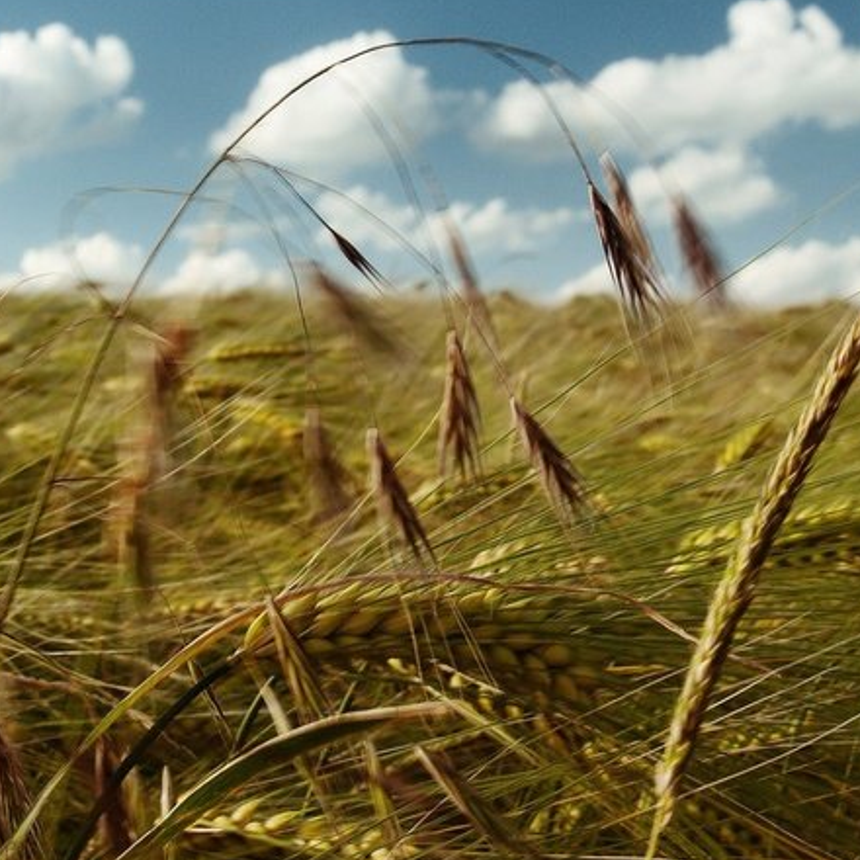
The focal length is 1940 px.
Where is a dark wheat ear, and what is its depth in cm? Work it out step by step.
Pixel: (458, 415)
Opposite edges: (458, 331), (460, 479)
Size in the image = sqrt((460 - 458)^2 + (479 - 331)^2) = 148 px
Physical size: about 3.5 cm
Distance from the camera = focal length * physical size / size in the image = 1940 * 3.5 / 148 = 45.9 cm
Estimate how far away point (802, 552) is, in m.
0.55
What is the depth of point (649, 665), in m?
0.50
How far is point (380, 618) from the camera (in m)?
0.47
